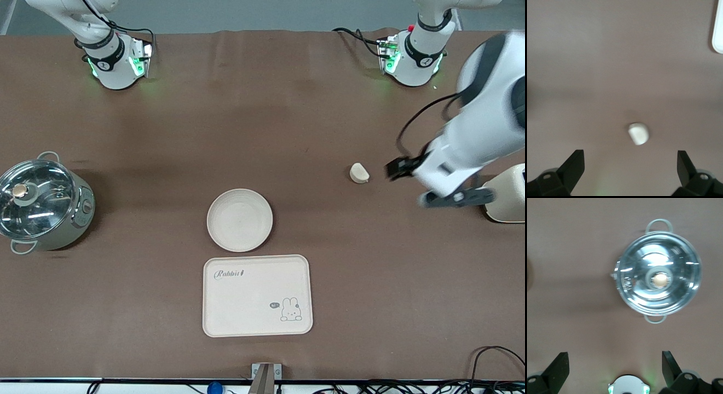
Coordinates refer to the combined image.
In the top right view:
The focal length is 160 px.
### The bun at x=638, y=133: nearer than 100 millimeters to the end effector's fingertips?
Nope

